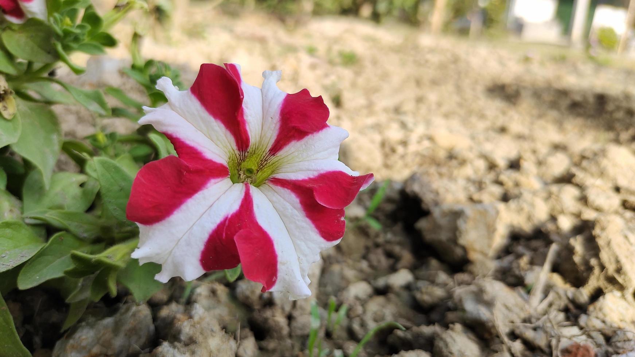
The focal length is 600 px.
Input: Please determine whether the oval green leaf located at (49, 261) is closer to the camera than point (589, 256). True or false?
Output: true
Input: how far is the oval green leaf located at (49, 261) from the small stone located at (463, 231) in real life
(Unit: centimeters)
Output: about 16.7 cm
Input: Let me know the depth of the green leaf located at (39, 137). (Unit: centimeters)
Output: about 21.2 cm
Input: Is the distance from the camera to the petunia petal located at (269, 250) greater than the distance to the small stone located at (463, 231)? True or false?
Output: false
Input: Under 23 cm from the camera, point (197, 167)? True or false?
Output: true
